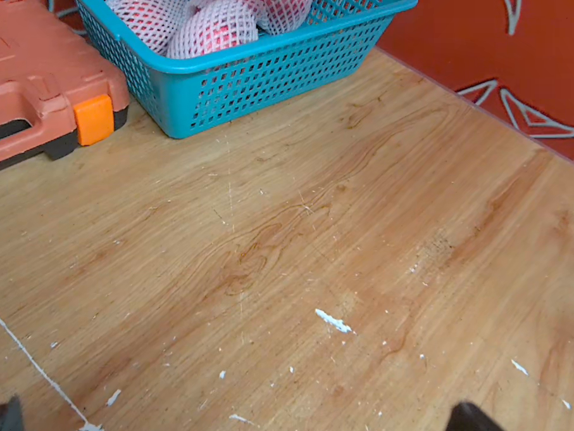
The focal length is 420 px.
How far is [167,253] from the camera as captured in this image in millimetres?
328

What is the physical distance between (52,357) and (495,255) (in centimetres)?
36.8

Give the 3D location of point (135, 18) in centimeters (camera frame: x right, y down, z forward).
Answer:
(-16.1, -19.6, 42.2)

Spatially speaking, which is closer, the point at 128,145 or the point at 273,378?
the point at 273,378

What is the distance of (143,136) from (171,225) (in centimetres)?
10.9

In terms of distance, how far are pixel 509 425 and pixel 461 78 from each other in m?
0.482

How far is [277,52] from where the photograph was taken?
389 millimetres

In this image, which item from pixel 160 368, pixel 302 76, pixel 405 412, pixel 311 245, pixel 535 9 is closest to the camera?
pixel 160 368

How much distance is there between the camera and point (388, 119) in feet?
1.676

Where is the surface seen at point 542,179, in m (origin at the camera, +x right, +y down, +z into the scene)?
(0.274, -0.039, 0.499)

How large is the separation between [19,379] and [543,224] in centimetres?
46.6

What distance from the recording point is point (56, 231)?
316 mm

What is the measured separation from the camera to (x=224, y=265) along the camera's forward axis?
0.334 meters

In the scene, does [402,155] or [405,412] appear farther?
[402,155]

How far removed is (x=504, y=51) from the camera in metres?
0.603

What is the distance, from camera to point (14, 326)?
0.869 feet

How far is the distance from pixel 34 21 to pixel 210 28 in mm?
176

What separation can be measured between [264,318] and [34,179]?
0.223 meters

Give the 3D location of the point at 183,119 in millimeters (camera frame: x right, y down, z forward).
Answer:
(-97, -84, 380)

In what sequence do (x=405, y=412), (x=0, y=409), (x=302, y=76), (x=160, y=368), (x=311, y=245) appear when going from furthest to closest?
(x=302, y=76) > (x=311, y=245) > (x=405, y=412) > (x=160, y=368) > (x=0, y=409)

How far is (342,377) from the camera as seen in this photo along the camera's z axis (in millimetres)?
302

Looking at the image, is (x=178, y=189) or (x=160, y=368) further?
(x=178, y=189)

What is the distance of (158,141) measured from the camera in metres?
0.403
